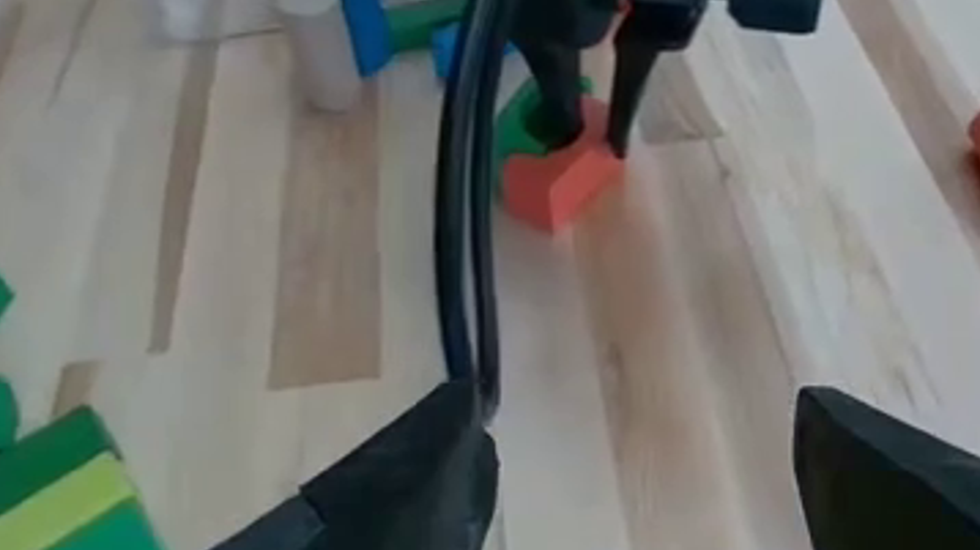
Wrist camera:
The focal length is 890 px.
- Euclidean distance to the red block at [551, 184] from fingertips: 0.283 meters
